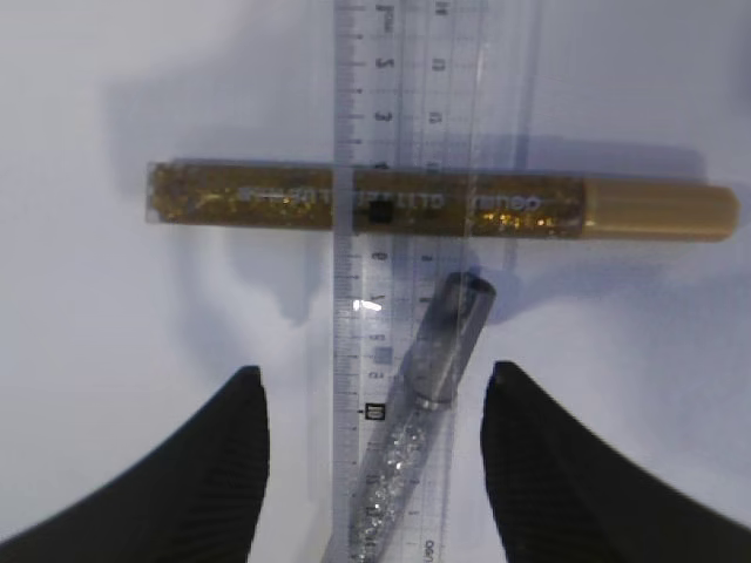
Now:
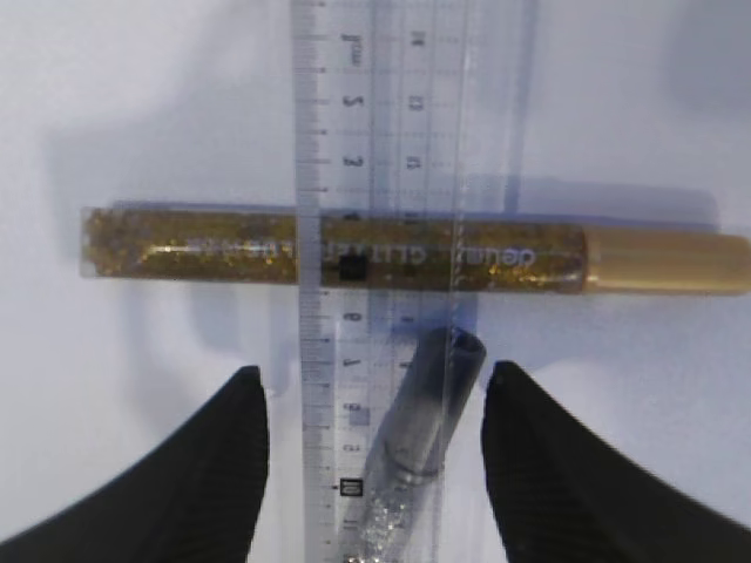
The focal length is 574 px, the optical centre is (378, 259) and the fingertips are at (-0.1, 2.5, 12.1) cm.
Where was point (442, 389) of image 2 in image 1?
[456, 329]
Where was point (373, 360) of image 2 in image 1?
[397, 295]
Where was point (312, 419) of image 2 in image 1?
[342, 349]
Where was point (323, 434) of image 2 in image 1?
[351, 362]
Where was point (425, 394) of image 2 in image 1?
[441, 330]
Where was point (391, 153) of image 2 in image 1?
[416, 108]
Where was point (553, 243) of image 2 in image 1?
[556, 191]
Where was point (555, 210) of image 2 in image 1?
[560, 165]
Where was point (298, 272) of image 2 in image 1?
[333, 217]
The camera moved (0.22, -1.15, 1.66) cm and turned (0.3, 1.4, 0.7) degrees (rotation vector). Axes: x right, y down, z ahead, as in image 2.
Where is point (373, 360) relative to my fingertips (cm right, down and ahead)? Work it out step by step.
In image 1: (397, 295)
Lens distortion: small
Corrected for the turn = (397, 295) rotated by (-0.3, -1.4, -0.7) degrees = (383, 298)
Shift in y = 298 − 360 = -62 px
Pixels from centre = 298 − 259 = 39 px
Depth = (focal length × move down − pixels from centre × move ahead) / shift = (574 × (-1.15) − 39 × 1.66) / (-62) = (-660.1 − 64.74) / (-62) = -724.84 / (-62) = 11.7 cm
Right of the camera = (x − centre x) × depth / focal length = (373 − 378) × 11.7 / 574 = -0.1 cm
Down from the camera = (y − centre y) × depth / focal length = (360 − 259) × 11.7 / 574 = 2.1 cm
From the fingertips = (right, down, depth) − fingertips = (-0.1, 2.1, 11.7) − (-0.1, 2.5, 12.1) = (0.0, -0.4, -0.4) cm
Between the fingers? yes
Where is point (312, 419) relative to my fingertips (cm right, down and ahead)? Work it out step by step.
In image 1: (342, 349)
Lens distortion: small
Corrected for the turn = (342, 349) rotated by (-0.3, -1.4, -0.7) degrees = (329, 353)
Shift in y = 353 − 419 = -66 px
Pixels from centre = 353 − 259 = 94 px
Depth = (focal length × move down − pixels from centre × move ahead) / shift = (574 × (-1.15) − 94 × 1.66) / (-66) = (-660.1 − 156.04) / (-66) = -816.14 / (-66) = 12.4 cm
Right of the camera = (x − centre x) × depth / focal length = (312 − 378) × 12.4 / 574 = -1.4 cm
Down from the camera = (y − centre y) × depth / focal length = (419 − 259) × 12.4 / 574 = 3.5 cm
From the fingertips = (right, down, depth) − fingertips = (-1.4, 3.5, 12.4) − (-0.1, 2.5, 12.1) = (-1.3, 1.0, 0.3) cm
Between the fingers? yes
